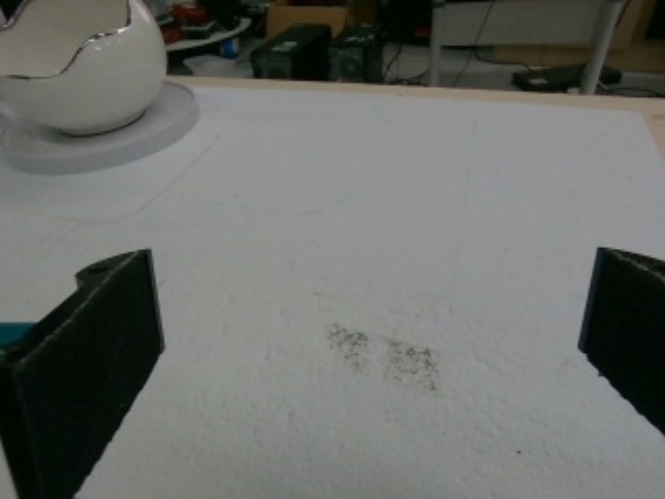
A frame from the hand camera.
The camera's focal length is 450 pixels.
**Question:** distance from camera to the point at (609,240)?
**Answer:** ~25.1 centimeters

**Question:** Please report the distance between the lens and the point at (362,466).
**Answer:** ~16.2 centimeters

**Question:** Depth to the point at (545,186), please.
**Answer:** ~29.4 centimeters

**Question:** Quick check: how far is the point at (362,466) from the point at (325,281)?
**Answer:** ~9.7 centimeters

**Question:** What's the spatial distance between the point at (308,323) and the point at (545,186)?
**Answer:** ~18.5 centimeters

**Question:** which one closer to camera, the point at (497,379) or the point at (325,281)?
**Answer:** the point at (497,379)

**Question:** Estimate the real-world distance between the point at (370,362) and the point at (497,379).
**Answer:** ~5.2 centimeters

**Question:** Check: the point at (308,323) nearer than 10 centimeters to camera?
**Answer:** no

